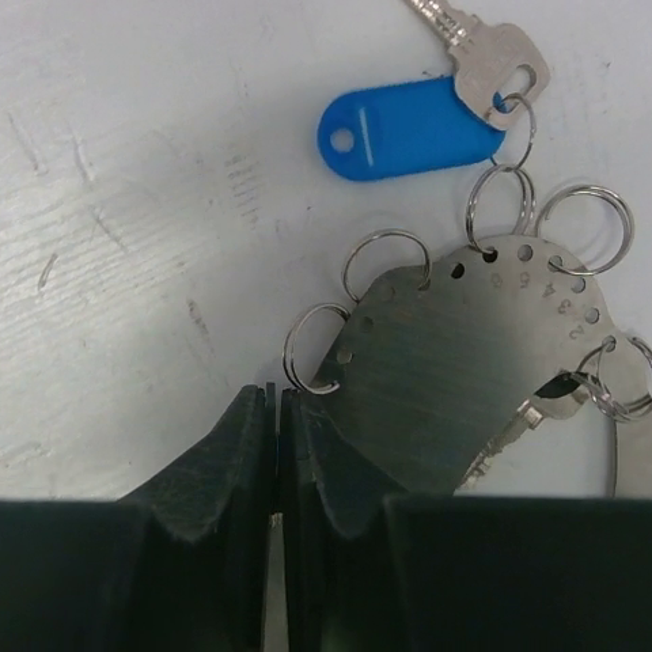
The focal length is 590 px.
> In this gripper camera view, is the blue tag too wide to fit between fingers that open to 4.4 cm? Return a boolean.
False
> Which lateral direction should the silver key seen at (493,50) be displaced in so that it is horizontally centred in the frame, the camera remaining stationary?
Left
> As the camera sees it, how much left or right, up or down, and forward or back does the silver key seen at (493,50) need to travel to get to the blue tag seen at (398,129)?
Left by 2.4 cm; down by 2.1 cm; back by 0.3 cm
